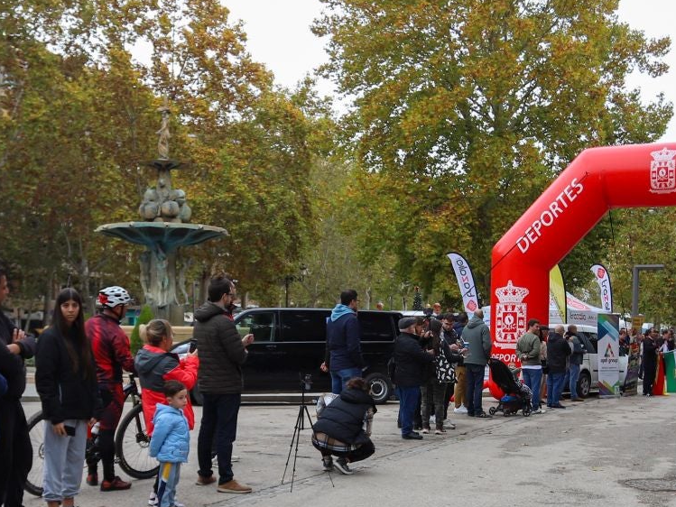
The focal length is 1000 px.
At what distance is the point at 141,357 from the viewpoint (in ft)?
28.2

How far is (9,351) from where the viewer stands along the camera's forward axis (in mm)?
6689

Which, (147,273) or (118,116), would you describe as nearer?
(147,273)

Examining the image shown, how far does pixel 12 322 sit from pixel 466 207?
78.2 ft

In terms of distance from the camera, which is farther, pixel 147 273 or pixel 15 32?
pixel 15 32

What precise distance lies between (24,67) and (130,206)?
6.73m

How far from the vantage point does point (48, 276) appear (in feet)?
167

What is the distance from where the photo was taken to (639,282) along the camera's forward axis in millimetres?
59851

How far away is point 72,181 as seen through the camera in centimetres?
4095

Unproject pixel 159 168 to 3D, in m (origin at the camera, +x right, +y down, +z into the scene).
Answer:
(-4.43, -2.05, 25.14)

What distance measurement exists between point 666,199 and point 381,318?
19.5 feet

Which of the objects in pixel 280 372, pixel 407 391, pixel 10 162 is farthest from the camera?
pixel 10 162

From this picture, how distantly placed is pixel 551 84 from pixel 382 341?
520 inches

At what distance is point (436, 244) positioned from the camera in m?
31.3

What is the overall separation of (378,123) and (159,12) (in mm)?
11797

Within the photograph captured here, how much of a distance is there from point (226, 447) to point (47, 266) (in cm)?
4176

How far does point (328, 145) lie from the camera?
3767cm

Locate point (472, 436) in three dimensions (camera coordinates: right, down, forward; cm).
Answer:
(210, 286, 1539)

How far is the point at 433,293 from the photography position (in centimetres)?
3592

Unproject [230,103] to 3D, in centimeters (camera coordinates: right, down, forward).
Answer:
(-420, -574, 3989)

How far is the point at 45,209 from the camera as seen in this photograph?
4238 cm

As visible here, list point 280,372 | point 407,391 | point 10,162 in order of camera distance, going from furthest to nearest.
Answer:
point 10,162, point 280,372, point 407,391

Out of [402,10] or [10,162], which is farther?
[10,162]
